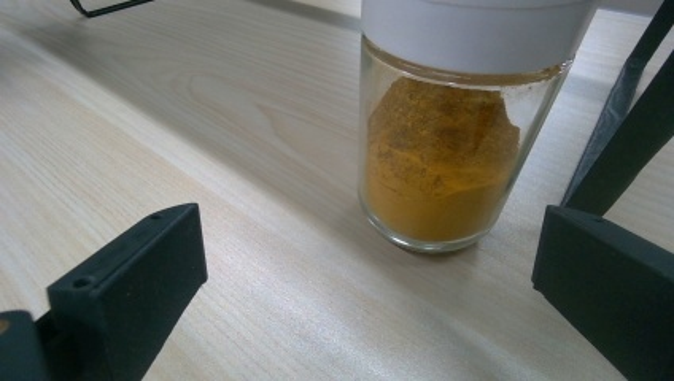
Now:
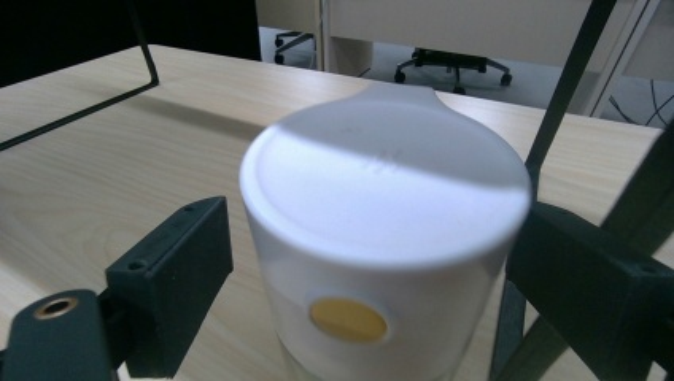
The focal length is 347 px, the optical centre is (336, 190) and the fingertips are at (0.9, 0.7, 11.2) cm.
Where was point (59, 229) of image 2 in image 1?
[149, 70]
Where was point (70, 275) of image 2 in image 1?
[159, 101]
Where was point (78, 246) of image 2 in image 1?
[165, 83]
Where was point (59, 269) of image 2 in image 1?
[150, 96]
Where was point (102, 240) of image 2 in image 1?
[185, 81]
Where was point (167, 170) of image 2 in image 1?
[241, 40]
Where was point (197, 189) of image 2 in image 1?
[272, 53]
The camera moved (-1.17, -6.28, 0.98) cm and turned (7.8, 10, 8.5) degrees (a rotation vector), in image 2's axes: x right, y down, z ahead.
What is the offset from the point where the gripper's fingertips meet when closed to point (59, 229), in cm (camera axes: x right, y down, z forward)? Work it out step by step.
Match in image 1: (149, 70)
Lens distortion: small
With the camera's turn undone = (149, 70) rotated by (-7.8, -10, -8.5) degrees = (56, 145)
Disparity in y = 145 - 229 = -84 px
Pixels from centre = 145 - 190 = -45 px
Depth = (focal length * move down - pixels from centre * move ahead) / disparity = (347 * (-6.28) - (-45) * 0.98) / (-84) = (-2179.16 - (-44.1)) / (-84) = -2135.06 / (-84) = 25.4 cm
Right of the camera ~ -20.5 cm
Down from the camera ~ 2.9 cm
Offset = (right, down, depth) - fingertips = (-20.5, 2.9, 25.4) - (0.9, 0.7, 11.2) = (-21.4, 2.2, 14.2) cm
Between the fingers? no
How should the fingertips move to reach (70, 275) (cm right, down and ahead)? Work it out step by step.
Match in image 1: (159, 101)
Lens distortion: small
With the camera's turn undone = (159, 101) rotated by (-7.8, -10, -8.5) degrees = (70, 177)
Disparity in y = 177 - 275 = -98 px
Pixels from centre = 177 - 190 = -13 px
Depth = (focal length * move down - pixels from centre * move ahead) / disparity = (347 * (-6.28) - (-13) * 0.98) / (-98) = (-2179.16 - (-12.74)) / (-98) = -2166.42 / (-98) = 22.1 cm
Right of the camera ~ -17.1 cm
Down from the camera ~ 5.5 cm
Offset = (right, down, depth) - fingertips = (-17.1, 5.5, 22.1) - (0.9, 0.7, 11.2) = (-18.0, 4.8, 10.9) cm
Between the fingers? no
